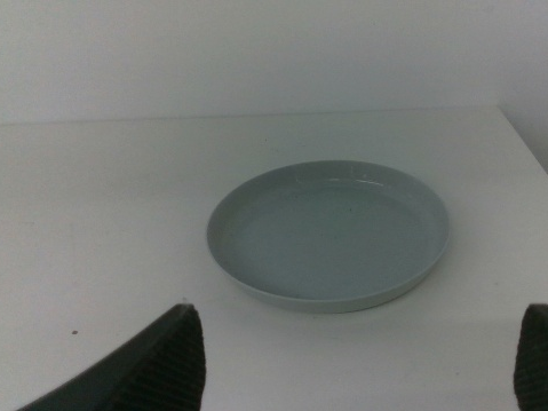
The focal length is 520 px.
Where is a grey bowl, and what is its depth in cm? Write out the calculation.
Location: (327, 234)
Endpoints: (207, 236), (447, 236)
Span in the image = 447 - 207 = 240 px
True span ~ 17.9 cm
Distance = focal length * true span / span in the image = 520 * 17.9 / 240 = 38.8 cm
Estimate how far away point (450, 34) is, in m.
0.581
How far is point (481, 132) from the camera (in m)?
0.570
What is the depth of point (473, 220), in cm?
42.5
